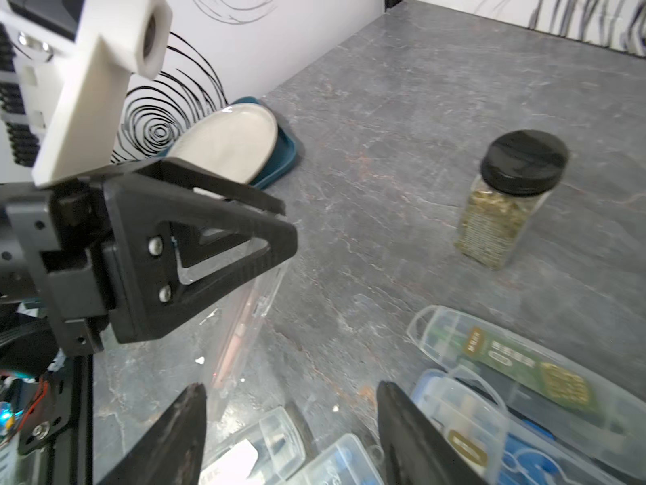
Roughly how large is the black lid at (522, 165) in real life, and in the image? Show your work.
Physical span ≈ 4.2 cm
Opposite edges: (513, 195), (535, 130)
Apparent span = √((535 − 513)² + (195 − 130)²) = 69 px
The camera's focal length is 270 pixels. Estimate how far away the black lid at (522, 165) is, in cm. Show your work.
Depth = focal length × physical span / apparent span = 270 × 4.2 / 69 = 16.4 cm
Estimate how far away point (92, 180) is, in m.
0.11
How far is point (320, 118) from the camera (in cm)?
42.1
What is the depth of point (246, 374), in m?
0.27
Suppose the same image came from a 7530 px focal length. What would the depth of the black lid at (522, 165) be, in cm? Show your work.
Depth = focal length × physical span / apparent span = 7530 × 4.2 / 69 = 458.3 cm
